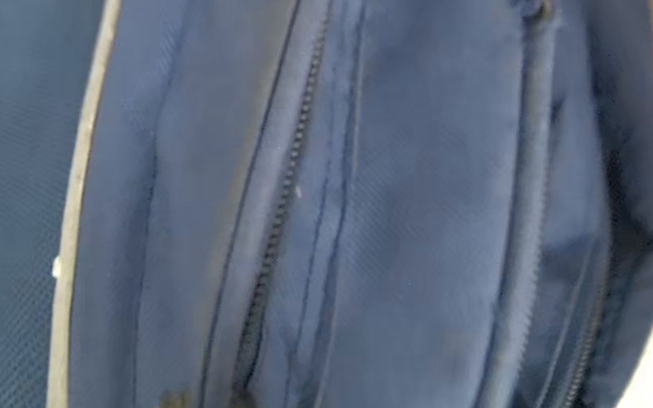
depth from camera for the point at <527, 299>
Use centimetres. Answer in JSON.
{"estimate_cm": 12.2}
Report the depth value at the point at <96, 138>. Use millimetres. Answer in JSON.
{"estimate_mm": 115}
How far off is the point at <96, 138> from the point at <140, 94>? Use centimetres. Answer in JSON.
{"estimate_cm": 1.4}
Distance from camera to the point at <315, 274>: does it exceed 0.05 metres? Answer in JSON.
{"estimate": true}
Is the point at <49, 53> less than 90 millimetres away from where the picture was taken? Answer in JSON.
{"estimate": false}
